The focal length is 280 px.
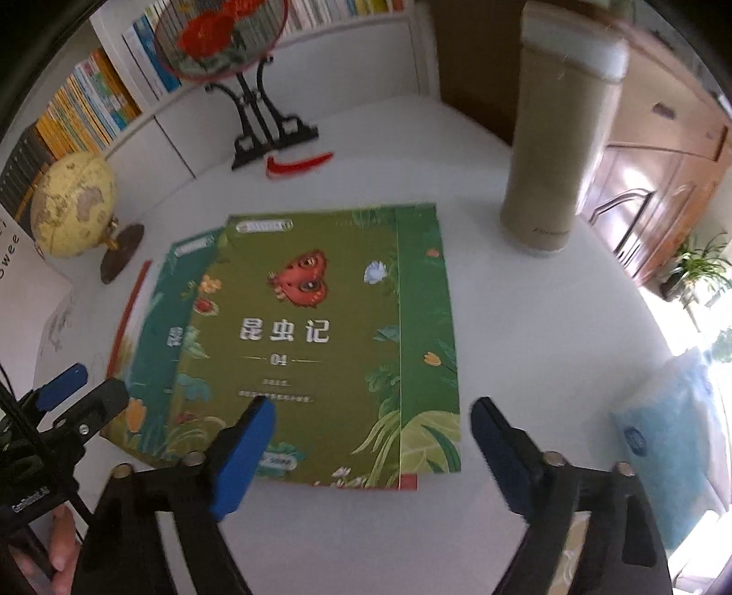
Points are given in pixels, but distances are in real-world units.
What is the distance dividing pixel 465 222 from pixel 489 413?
0.665 feet

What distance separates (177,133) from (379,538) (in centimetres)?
63.2

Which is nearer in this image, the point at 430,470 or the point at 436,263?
the point at 430,470

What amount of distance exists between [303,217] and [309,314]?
0.105 meters

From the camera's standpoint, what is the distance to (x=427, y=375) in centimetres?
17.5

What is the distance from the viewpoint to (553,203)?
16.2 centimetres

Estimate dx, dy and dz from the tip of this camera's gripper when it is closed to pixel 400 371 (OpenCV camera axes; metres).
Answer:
(0.019, -0.006, 0.051)

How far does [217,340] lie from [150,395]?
0.085 m

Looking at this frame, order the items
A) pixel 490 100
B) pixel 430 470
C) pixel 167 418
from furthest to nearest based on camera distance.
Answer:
pixel 490 100 → pixel 167 418 → pixel 430 470

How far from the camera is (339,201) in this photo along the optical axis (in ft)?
0.940

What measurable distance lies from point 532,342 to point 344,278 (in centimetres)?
15.2

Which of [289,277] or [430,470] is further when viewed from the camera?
[289,277]

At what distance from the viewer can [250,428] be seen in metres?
0.087

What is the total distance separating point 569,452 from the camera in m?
0.145

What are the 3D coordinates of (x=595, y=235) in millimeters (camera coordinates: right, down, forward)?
(231, -91, 209)

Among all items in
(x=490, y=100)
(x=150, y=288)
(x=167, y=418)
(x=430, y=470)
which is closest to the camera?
(x=430, y=470)

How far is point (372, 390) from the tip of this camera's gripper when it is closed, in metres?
0.049

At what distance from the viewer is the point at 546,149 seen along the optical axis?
0.132 m

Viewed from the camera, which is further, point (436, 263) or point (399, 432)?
point (436, 263)

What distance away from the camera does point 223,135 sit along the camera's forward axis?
38.2cm

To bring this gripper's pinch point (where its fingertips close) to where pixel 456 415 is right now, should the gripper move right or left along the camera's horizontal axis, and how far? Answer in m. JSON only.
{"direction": "right", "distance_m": 0.051}

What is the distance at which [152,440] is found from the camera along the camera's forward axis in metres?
0.163

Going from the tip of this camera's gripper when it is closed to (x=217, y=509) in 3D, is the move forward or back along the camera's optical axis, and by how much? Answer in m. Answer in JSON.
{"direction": "back", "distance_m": 0.074}

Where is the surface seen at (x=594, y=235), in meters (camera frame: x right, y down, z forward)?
(0.229, -0.090, 0.209)

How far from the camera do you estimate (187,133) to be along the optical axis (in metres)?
0.346

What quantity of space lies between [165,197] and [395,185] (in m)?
0.486

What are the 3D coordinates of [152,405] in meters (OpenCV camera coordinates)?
(-0.181, 0.068, 0.177)
